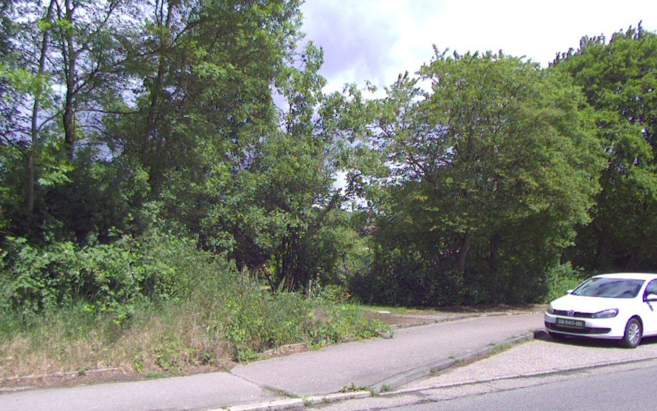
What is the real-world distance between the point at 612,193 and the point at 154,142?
2732cm

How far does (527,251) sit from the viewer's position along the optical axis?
112ft

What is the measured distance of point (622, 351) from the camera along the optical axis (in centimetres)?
1120

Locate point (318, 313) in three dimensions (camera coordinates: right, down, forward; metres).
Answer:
(-0.20, 1.96, 10.55)

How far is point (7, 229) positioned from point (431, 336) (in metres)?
8.05

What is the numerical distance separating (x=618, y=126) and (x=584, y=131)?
23.2 feet

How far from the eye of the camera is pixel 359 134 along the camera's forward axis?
25942 millimetres

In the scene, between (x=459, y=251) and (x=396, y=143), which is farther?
(x=459, y=251)

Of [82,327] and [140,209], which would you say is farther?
[140,209]

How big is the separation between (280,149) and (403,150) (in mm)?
6378

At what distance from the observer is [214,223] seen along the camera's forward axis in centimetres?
1748

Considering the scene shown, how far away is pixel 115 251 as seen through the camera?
8660mm

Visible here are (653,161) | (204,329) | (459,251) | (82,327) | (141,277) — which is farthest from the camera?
(653,161)

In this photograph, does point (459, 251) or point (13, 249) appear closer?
point (13, 249)

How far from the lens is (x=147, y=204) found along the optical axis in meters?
12.1

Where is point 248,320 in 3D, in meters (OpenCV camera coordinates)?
(-1.36, 1.87, 9.36)

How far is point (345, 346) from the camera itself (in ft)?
31.8

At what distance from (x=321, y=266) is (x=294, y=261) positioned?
150cm

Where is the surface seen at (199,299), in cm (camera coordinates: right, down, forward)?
(-214, 149, 906)

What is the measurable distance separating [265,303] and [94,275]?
3.17 meters

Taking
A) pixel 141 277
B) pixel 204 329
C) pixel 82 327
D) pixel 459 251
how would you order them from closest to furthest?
pixel 82 327 → pixel 204 329 → pixel 141 277 → pixel 459 251

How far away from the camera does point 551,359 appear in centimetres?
1000

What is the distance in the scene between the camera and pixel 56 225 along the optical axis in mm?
9387
